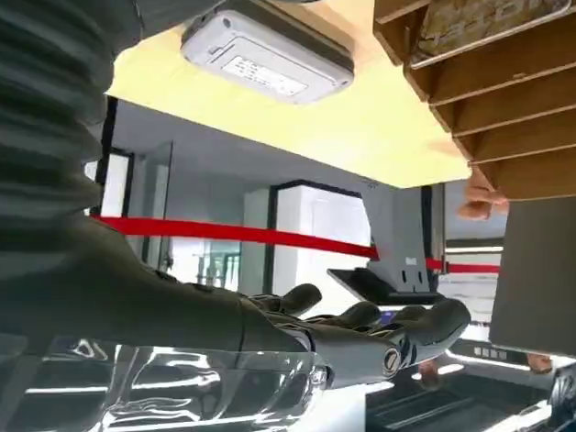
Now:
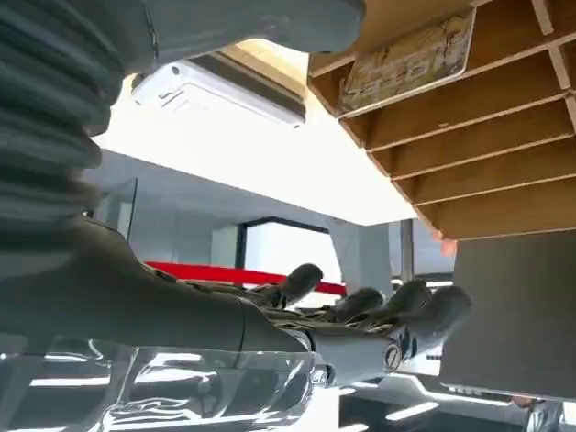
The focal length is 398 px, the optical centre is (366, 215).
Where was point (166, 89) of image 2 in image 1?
[217, 43]
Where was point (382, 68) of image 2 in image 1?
[465, 9]
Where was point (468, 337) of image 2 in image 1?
[520, 299]
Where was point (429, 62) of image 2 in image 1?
[523, 0]
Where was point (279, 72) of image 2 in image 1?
[327, 23]
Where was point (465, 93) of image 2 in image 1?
[545, 39]
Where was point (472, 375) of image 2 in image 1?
[525, 337]
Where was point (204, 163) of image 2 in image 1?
[246, 122]
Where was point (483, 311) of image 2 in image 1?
[538, 274]
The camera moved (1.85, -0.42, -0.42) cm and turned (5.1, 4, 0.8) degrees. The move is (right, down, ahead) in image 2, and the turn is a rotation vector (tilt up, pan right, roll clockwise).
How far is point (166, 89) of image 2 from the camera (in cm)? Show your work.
Match in image 1: (217, 43)
Lens distortion: small
Without the rotation = (217, 43) rotated by (-5.1, -4, -0.8) degrees = (188, 82)
Shift in x = 188 - 166 = 22 px
Pixels from centre = 188 - 366 = -178 px
Depth = (focal length * move right - pixels from centre * move ahead) / shift = (398 * 1.85 - (-178) * (-0.42)) / 22 = (736.3 - 74.76) / 22 = 661.54 / 22 = 30.1 cm
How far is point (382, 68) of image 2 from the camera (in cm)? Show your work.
Match in image 1: (465, 9)
Lens distortion: small
Without the rotation = (465, 9) rotated by (-5.1, -4, -0.8) degrees = (430, 53)
Shift in x = 430 - 382 = 48 px
Pixels from centre = 430 - 366 = 64 px
Depth = (focal length * move right - pixels from centre * move ahead) / shift = (398 * 1.85 - 64 * (-0.42)) / 48 = (736.3 - (-26.88)) / 48 = 763.18 / 48 = 15.9 cm
